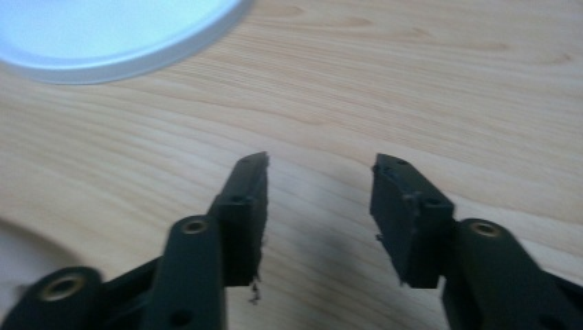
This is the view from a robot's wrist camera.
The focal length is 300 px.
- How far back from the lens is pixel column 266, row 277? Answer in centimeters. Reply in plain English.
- Relative to the camera, pixel column 266, row 277 sits at a depth of 12.0cm.
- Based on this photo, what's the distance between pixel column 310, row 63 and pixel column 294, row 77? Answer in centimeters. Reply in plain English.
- Between pixel column 310, row 63 and pixel column 294, row 77, the distance is 1.5cm.
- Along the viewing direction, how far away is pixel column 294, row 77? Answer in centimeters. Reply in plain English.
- Along the camera's viewing axis, pixel column 294, row 77 is 17.9cm out.
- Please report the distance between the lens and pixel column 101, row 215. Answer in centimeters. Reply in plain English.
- In this image, the depth of pixel column 101, row 215 is roughly 13.9cm.
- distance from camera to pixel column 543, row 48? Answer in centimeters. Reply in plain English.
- The scene depth at pixel column 543, row 48 is 17.9cm.
